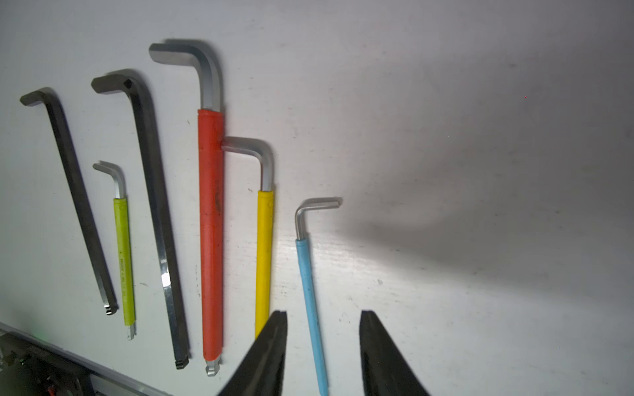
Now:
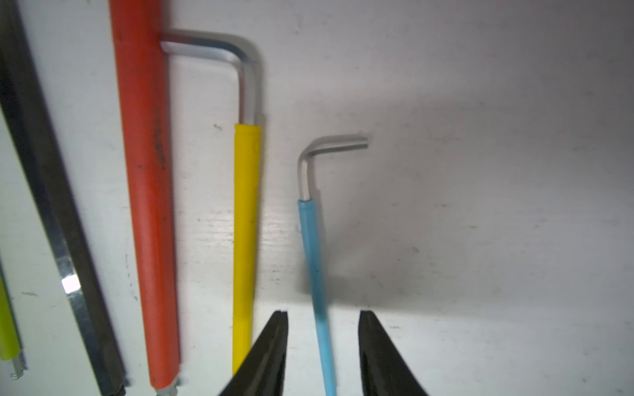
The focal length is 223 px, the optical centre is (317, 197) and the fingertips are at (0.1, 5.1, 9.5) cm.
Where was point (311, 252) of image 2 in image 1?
[305, 275]
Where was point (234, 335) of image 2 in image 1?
[255, 330]
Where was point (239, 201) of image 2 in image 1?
[261, 236]
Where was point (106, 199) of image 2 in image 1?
[188, 229]
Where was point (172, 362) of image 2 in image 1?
[217, 344]
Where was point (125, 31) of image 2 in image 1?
[204, 143]
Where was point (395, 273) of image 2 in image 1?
[367, 298]
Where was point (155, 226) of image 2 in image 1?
[212, 249]
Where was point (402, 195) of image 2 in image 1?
[367, 241]
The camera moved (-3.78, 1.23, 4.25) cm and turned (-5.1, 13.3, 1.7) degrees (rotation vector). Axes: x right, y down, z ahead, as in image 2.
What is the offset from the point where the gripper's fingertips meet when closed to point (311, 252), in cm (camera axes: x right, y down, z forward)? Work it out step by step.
Same point in image 1: (305, 275)
Lens distortion: small
With the camera's turn undone = (305, 275) rotated by (5.1, -13.3, -1.7) degrees = (255, 257)
Parallax in x = 255 - 311 = -56 px
Pixels from centre = 255 - 317 = -62 px
Depth = (focal length × move right - pixels from centre × move ahead) / parallax = (223 × (-3.78) - (-62) × 4.25) / (-56) = (-842.94 - (-263.5)) / (-56) = -579.44 / (-56) = 10.3 cm
Right of the camera = (x - centre x) × depth / focal length = (311 - 317) × 10.3 / 223 = -0.3 cm
Down from the camera = (y - centre y) × depth / focal length = (252 - 197) × 10.3 / 223 = 2.5 cm
Offset = (right, down, depth) - fingertips = (-0.3, 2.5, 10.3) - (0.1, 5.1, 9.5) = (-0.4, -2.6, 0.8) cm
Between the fingers? no
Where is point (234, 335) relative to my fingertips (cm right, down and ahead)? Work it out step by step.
Same point in image 1: (255, 330)
Lens distortion: small
With the camera's turn undone = (255, 330) rotated by (5.1, -13.3, -1.7) degrees = (203, 318)
Parallax in x = 203 - 234 = -31 px
Pixels from centre = 203 - 317 = -114 px
Depth = (focal length × move right - pixels from centre × move ahead) / parallax = (223 × (-3.78) - (-114) × 4.25) / (-31) = (-842.94 - (-484.5)) / (-31) = -358.44 / (-31) = 11.6 cm
Right of the camera ≈ -4.4 cm
Down from the camera ≈ 6.7 cm
Offset = (right, down, depth) - fingertips = (-4.4, 6.7, 11.6) - (0.1, 5.1, 9.5) = (-4.5, 1.6, 2.1) cm
Between the fingers? no
